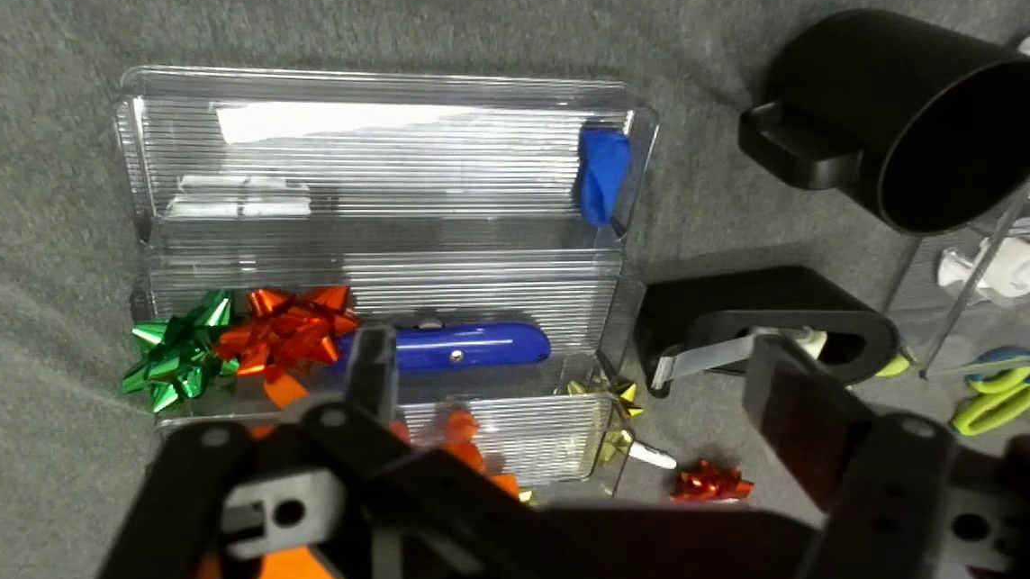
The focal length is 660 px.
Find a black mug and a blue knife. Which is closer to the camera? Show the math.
Black mug: at (858, 103), depth ≈ 30.0 cm
Blue knife: at (473, 346), depth ≈ 36.0 cm
Compare the depths: 30.0 < 36.0
Answer: black mug
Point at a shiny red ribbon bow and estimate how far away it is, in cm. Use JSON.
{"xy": [286, 328], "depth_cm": 31.2}
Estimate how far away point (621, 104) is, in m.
0.355
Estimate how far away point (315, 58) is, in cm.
31.4
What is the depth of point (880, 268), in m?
0.466
